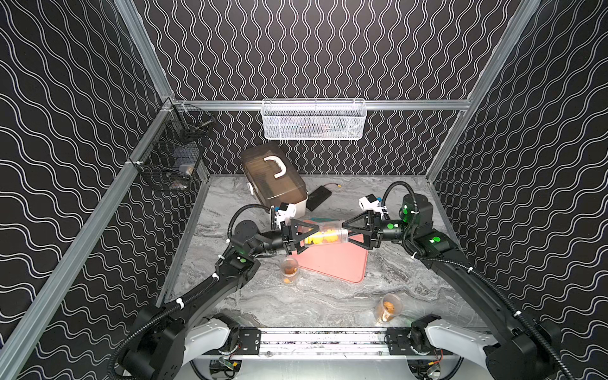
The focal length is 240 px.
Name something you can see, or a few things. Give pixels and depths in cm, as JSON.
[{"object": "clear jar dark cookies", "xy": [289, 266], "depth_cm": 92.6}, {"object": "aluminium base rail", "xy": [393, 341], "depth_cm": 75.3}, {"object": "clear jar near rail", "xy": [389, 307], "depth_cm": 77.3}]
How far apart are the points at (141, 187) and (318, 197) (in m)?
0.693
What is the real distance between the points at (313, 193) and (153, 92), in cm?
74.4
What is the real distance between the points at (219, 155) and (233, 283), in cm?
79.3
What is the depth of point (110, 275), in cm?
64.7
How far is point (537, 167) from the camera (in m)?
0.668
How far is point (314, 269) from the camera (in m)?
0.909
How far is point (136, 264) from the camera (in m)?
0.762
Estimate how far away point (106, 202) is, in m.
0.621
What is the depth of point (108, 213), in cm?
61.5
